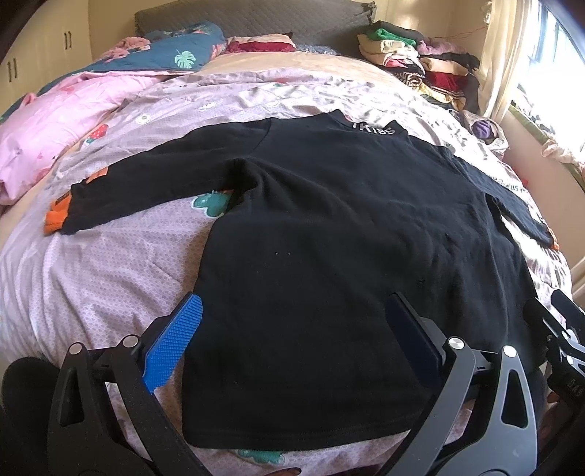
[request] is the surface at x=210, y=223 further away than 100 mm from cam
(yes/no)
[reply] Yes
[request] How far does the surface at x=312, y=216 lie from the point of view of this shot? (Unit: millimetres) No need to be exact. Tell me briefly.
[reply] Somewhere near 216 mm.
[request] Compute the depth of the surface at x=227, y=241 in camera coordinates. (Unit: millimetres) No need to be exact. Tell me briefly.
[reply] Close to 181 mm.
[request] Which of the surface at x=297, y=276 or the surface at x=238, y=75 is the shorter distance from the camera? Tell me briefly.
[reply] The surface at x=297, y=276, by the look of it.
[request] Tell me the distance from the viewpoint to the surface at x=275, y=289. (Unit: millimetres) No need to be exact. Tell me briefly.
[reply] Roughly 168 mm.
